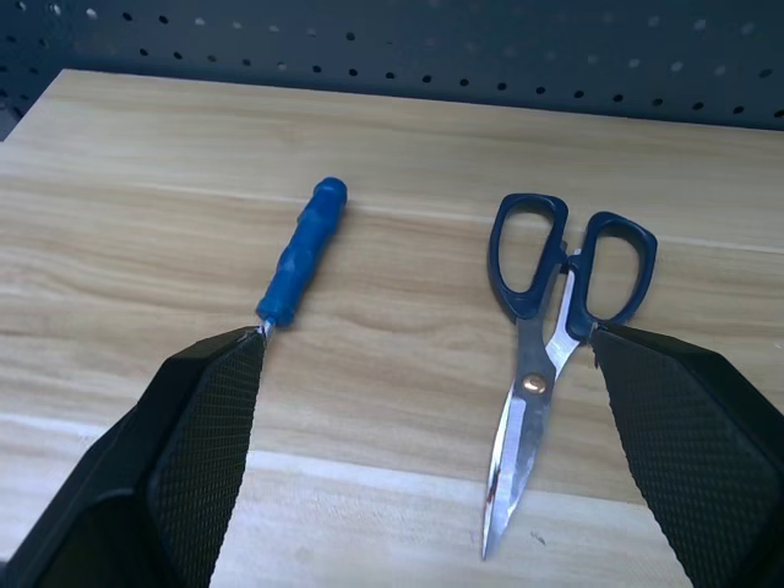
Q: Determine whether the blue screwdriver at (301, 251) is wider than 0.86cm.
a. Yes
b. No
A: a
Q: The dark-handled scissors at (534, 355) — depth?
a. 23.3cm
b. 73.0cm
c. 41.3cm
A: a
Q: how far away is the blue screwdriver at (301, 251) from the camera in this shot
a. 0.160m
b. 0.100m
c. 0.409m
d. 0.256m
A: d
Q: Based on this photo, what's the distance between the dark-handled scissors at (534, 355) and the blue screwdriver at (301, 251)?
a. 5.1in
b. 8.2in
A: a
